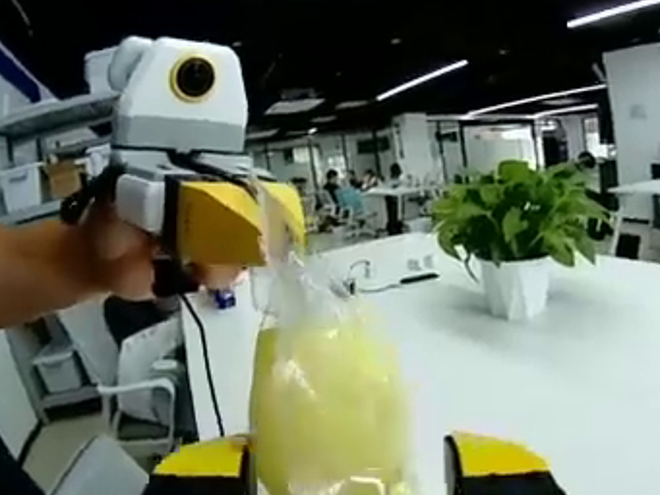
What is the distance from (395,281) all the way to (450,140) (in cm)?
511.5

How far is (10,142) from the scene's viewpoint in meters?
2.142

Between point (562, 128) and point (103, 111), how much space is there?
19.068 ft

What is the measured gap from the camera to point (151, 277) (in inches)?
9.88

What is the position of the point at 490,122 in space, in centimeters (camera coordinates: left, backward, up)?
(-235.9, -553.1, 187.5)

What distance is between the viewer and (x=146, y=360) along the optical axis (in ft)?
4.012

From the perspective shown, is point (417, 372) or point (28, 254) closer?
point (28, 254)

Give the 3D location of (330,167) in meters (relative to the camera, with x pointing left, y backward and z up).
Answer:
(0.006, -6.152, 1.227)

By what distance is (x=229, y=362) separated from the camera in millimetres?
822

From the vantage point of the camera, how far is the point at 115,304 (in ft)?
4.642

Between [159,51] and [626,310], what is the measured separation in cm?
87.2

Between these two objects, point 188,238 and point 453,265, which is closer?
point 188,238

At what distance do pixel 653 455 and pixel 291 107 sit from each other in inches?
237.07

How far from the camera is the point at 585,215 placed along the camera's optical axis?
2.206 ft

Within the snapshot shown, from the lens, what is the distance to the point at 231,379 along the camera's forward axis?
737mm

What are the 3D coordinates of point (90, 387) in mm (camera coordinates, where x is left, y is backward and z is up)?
(1510, -2120, -856)

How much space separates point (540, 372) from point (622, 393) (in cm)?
14.2

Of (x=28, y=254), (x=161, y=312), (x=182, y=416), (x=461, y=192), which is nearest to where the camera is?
(x=28, y=254)

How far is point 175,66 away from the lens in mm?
195

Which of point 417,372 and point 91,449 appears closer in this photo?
point 91,449

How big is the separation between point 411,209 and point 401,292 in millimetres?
4801

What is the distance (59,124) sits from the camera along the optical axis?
2158mm

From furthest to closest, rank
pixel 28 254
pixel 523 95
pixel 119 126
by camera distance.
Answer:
pixel 523 95
pixel 28 254
pixel 119 126
